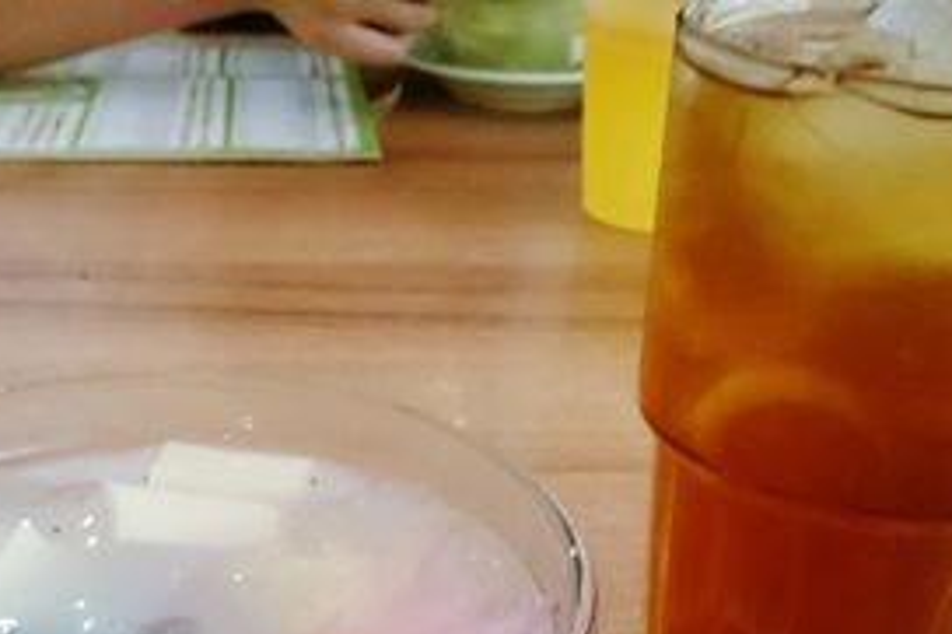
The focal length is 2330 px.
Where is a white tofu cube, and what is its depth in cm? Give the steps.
Position in the image: (187, 516)
Edges: (110, 509), (278, 527)
Size in the image = sqrt((278 - 110)^2 + (527 - 509)^2) = 169 px
Actual size ≈ 3.0 cm
Distance from the camera = focal length * actual size / size in the image = 2330 * 3.0 / 169 = 41.4 cm
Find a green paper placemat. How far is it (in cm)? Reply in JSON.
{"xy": [19, 106], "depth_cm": 79.6}
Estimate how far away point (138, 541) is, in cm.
41.5
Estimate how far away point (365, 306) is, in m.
0.605
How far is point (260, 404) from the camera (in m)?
0.454
